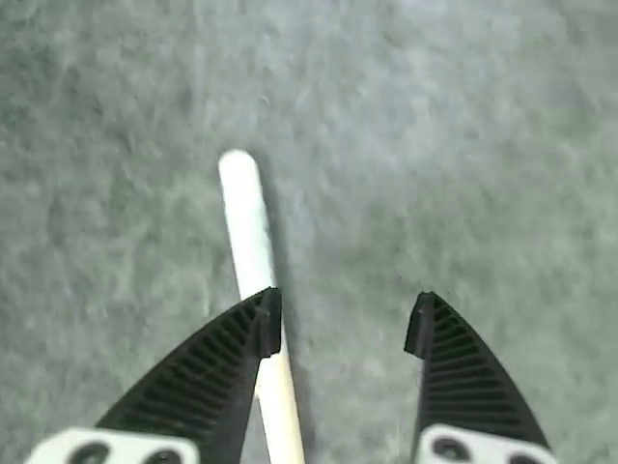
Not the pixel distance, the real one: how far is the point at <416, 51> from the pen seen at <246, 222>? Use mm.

71

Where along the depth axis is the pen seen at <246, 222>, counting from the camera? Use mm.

133

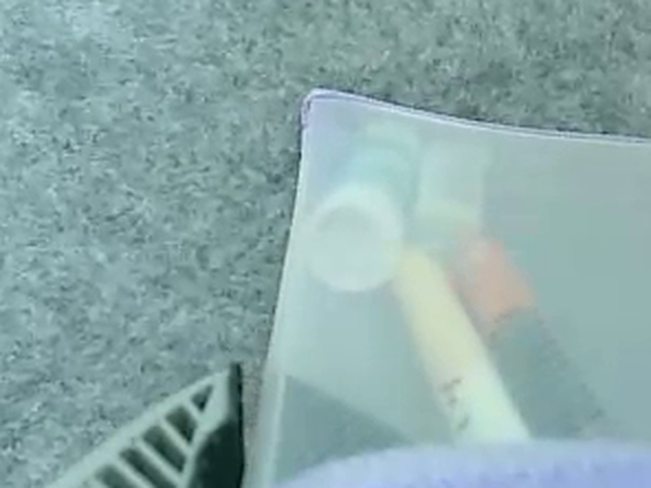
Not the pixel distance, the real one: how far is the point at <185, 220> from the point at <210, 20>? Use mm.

56

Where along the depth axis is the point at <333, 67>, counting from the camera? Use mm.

280

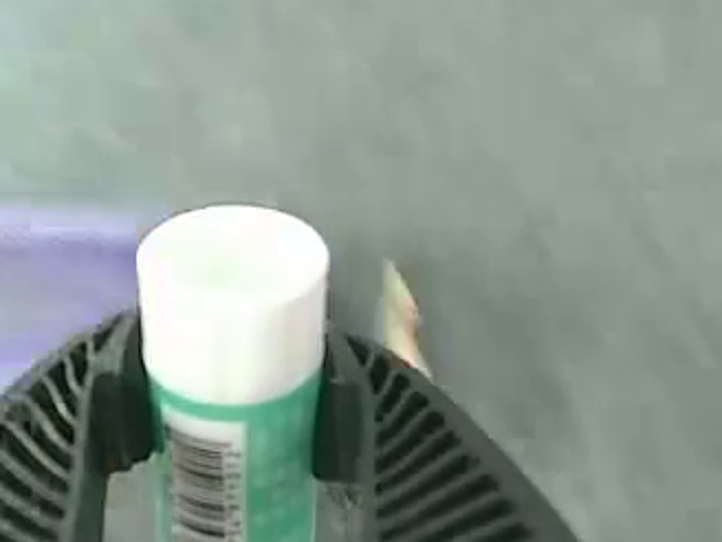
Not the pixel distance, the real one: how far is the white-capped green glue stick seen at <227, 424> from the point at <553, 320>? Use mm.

271

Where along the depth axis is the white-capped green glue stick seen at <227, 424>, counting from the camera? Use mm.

114

